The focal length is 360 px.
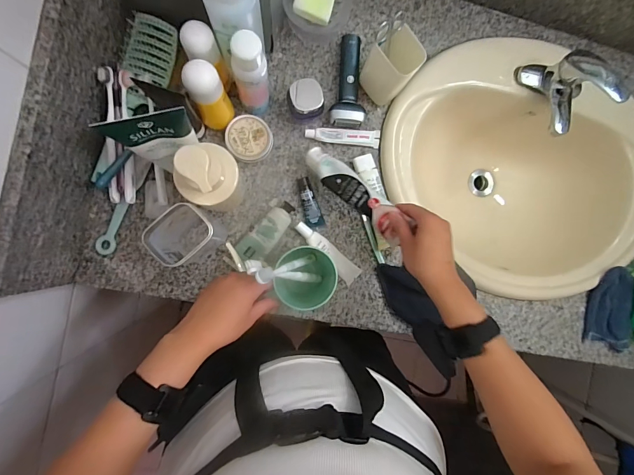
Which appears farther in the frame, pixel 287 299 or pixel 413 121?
pixel 413 121

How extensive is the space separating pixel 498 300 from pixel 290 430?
0.449 metres

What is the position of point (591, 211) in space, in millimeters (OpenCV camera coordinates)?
(520, -50, 650)

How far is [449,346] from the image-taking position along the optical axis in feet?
1.395

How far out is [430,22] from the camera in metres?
0.607

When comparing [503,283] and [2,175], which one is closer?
[2,175]

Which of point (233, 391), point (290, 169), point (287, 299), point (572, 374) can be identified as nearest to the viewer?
point (233, 391)

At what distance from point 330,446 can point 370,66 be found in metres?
0.520

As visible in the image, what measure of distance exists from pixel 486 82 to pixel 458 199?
24.6 centimetres

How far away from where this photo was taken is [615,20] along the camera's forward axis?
0.569 metres

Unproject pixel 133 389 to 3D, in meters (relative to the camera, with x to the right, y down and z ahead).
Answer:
(-0.178, 0.149, 0.365)

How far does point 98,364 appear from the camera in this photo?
71.2cm

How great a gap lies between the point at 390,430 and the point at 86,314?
0.545m

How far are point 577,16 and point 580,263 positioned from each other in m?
0.427

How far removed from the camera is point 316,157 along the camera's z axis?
0.549m

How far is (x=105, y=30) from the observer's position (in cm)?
51.2

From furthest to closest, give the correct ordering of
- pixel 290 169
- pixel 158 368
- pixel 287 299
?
pixel 290 169
pixel 287 299
pixel 158 368

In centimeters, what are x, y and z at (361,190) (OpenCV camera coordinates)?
(6.6, -6.9, 51.8)

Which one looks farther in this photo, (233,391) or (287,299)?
(287,299)

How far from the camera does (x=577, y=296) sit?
0.625 metres

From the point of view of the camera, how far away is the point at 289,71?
1.930 feet

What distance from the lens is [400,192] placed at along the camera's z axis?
1.940 feet

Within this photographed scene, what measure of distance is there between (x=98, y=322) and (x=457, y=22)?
835 millimetres
